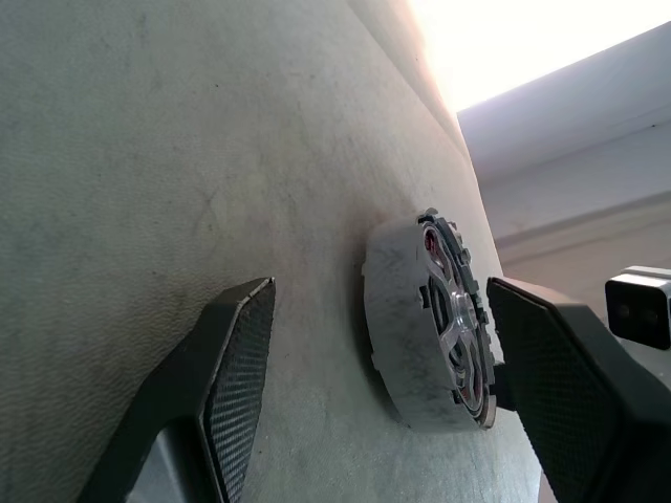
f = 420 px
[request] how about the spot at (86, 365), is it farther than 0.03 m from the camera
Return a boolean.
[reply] true
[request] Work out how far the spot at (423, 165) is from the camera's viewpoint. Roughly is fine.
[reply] 0.33 m
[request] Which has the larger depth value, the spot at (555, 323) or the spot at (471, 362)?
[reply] the spot at (471, 362)
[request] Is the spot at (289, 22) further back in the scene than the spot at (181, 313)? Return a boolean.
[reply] true
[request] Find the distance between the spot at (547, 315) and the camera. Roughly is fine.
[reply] 0.07 m
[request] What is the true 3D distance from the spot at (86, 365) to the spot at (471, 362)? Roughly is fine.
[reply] 0.15 m
